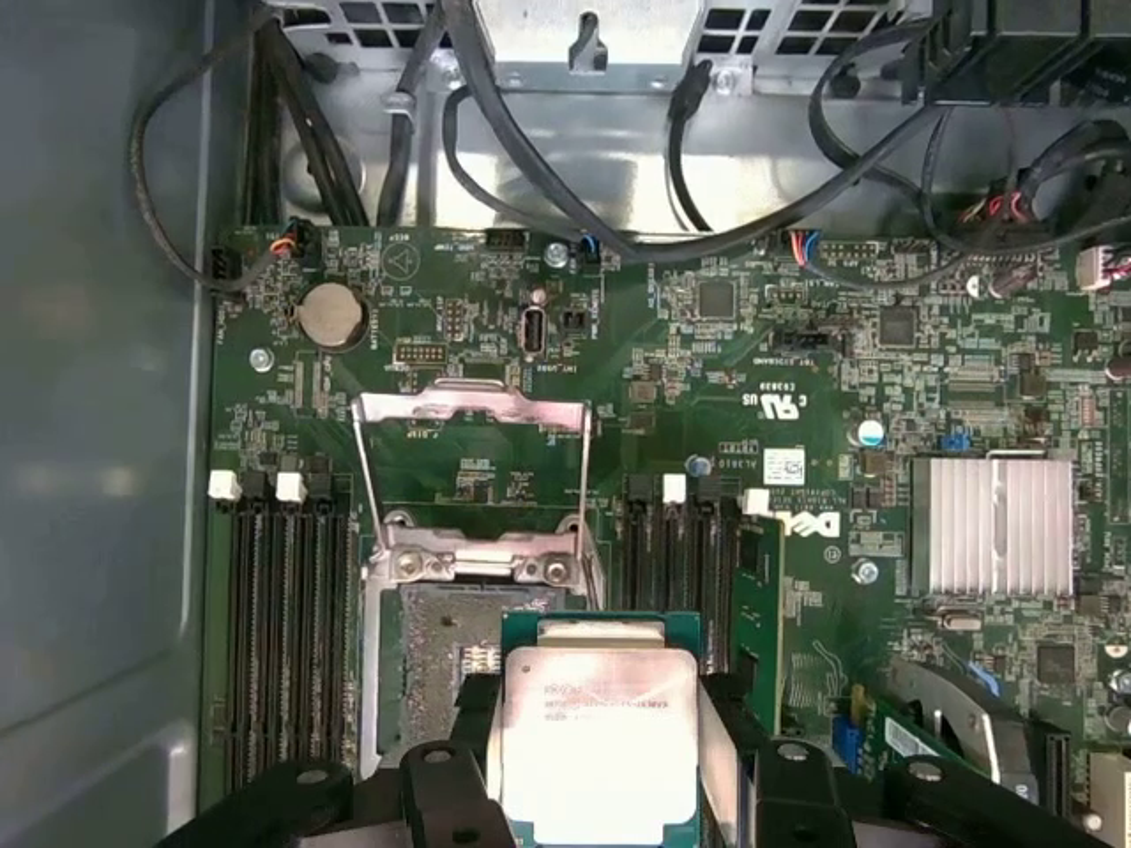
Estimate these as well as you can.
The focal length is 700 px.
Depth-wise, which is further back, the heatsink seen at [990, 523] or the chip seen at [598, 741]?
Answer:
The heatsink.
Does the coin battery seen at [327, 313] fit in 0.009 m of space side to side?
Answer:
No.
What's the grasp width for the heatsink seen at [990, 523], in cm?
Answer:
4.9 cm.
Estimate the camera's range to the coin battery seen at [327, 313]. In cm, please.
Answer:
22.1 cm.
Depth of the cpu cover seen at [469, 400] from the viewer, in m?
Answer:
0.222 m.
